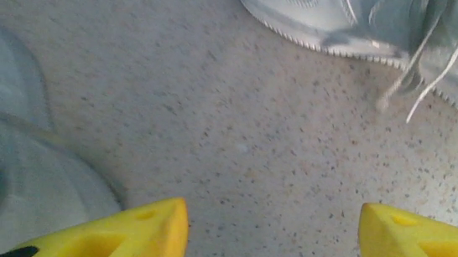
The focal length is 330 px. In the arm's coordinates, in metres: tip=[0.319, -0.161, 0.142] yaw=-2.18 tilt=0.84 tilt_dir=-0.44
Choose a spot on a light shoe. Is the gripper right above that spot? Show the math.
Light shoe: pixel (51, 192)
Where the gripper would land: (311, 219)
Offset right in the picture ≈ -0.148 m
Offset up in the picture ≈ 0.014 m
Picture right, in the arm's axes = (cos(yaw), sin(yaw)) = (cos(-2.18), sin(-2.18)) = (-0.572, -0.820)
Picture up, in the arm's axes = (-sin(yaw), cos(yaw)) = (0.820, -0.572)
Move = offset right × picture right + offset up × picture up = -0.148 × (-0.572, -0.820) + 0.014 × (0.820, -0.572) = (0.096, 0.113) m
New position = tip + move = (0.319, -0.161) + (0.096, 0.113) = (0.415, -0.048) m
Distance to move = √(0.096² + 0.113²) = 0.148 m
Lined up (within 0.02 m)? 0.148 ≥ 0.02, so no
